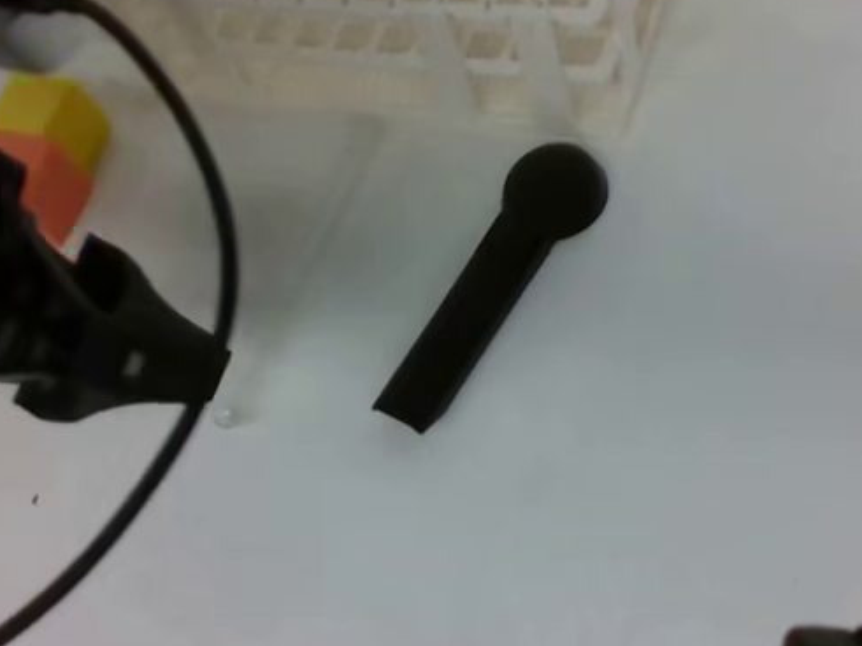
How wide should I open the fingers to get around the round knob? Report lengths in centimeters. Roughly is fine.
4
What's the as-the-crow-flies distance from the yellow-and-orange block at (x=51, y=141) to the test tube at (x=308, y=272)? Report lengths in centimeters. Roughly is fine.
12
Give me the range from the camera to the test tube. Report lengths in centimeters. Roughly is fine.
46
